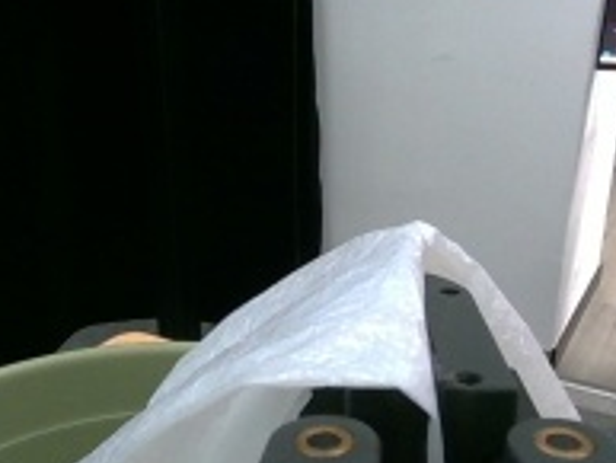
How much farther than point (397, 426) is point (49, 122) from the camera in feet? Round it. Answer in JSON. -> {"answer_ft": 5}
Please compute the straight-line distance between point (397, 426) and point (189, 330). I need it in feet. Round it. Answer in JSON. -> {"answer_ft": 6}
At what distance from the camera does point (330, 81) appear in feet? Round it. Answer in JSON. -> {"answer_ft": 6}
How far off is point (330, 81) from point (426, 78) in feet? Round it. Answer in JSON. -> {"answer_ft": 1}
What's the range from the camera to point (525, 205) in feet? Round it. Answer in JSON. -> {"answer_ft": 6}
Along the viewing direction, how far away is point (189, 330) in feet? Round it. Answer in JSON. -> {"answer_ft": 6}
I'd like the distance from the camera to point (55, 320). I need it in feet. Round it. Answer in JSON. -> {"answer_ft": 5}
Camera distance of point (426, 78) in feet? Round it. Answer in JSON. -> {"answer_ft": 6}
